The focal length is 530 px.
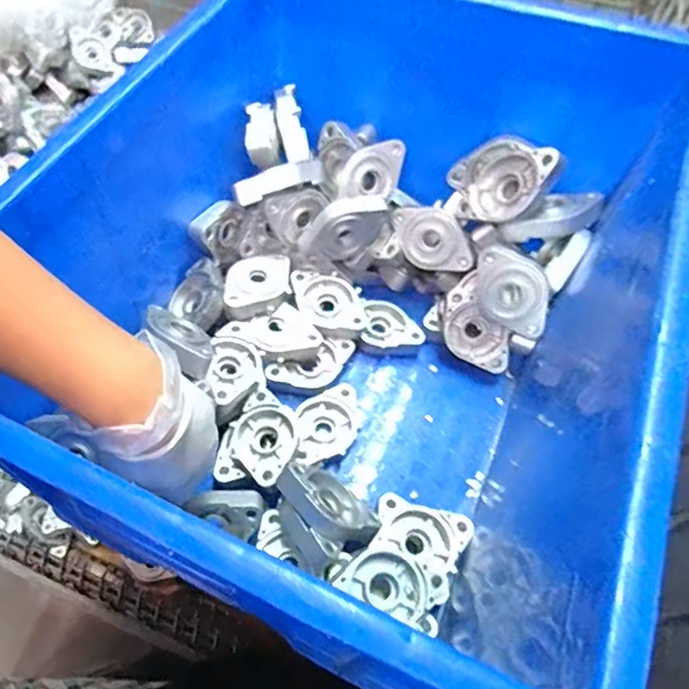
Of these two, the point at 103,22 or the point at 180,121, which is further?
the point at 103,22

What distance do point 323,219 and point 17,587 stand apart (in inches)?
37.92

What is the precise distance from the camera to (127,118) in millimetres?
412

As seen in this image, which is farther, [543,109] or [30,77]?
[30,77]

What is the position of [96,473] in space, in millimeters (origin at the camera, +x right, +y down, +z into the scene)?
(-115, 61, 227)

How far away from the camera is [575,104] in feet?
1.839

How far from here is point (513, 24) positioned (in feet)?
1.731

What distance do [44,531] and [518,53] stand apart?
36.78 inches

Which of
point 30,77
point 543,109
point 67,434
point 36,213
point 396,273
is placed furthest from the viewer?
point 30,77

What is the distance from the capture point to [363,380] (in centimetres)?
59.6

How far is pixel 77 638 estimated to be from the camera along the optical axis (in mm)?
915

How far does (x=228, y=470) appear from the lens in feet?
1.645

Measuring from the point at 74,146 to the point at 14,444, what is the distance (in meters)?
0.235

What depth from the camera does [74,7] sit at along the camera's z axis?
0.987m

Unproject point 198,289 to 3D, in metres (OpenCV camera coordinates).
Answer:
(-0.163, -0.059, 0.572)

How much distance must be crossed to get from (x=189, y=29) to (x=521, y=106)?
329 mm

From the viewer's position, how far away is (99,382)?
0.931ft

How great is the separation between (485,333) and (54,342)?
46.4 cm

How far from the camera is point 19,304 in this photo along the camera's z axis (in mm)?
250

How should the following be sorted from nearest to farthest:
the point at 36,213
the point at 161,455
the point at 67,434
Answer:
the point at 67,434, the point at 161,455, the point at 36,213

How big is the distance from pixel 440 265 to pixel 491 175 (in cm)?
9.8

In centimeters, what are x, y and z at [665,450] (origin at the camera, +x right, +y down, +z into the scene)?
(14.7, 5.2, 26.5)
